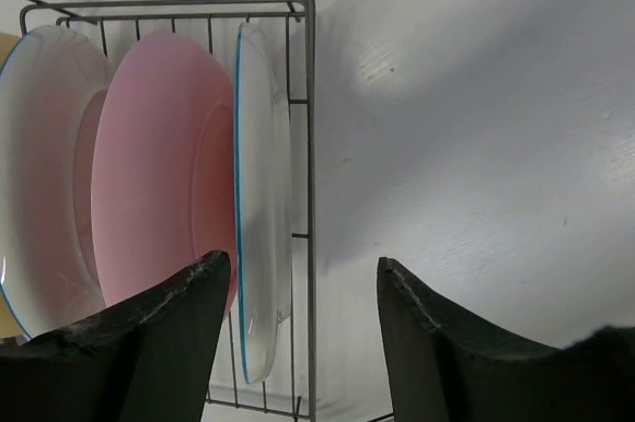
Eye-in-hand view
(1) As pictured, is the pink plate at (164, 167) to the right or the left of the gripper fingers?
Solution: Left
(2) With the blue-rimmed white plate at (33, 167) as the reference, is the pink plate at (164, 167) to its left or right in the image?
Solution: Right
(3) Would advancing the gripper 4 inches along its pointing direction carry the fingertips beyond the point level with the pink plate at (164, 167)? Return a boolean.
Solution: True
